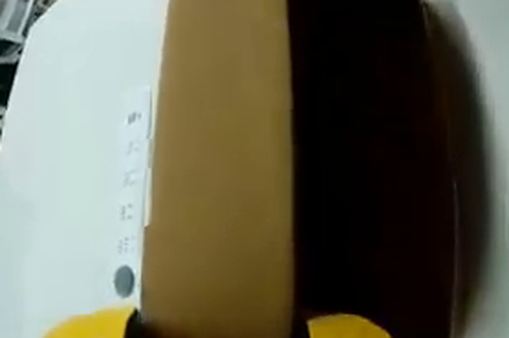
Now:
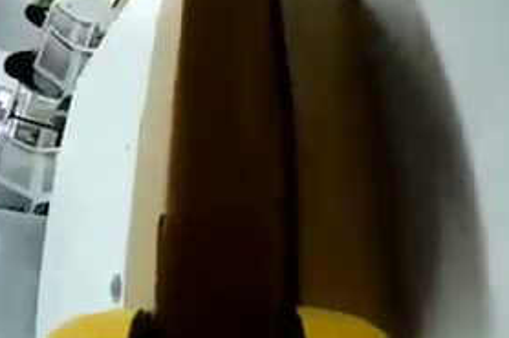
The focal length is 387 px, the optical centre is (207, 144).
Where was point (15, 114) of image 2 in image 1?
out of view
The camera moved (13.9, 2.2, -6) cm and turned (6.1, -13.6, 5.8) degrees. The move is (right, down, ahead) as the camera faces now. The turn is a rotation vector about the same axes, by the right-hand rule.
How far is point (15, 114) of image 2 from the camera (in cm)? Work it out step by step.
Match in image 1: out of view, so can't triangulate
Depth by eye ≈ 335.1 cm
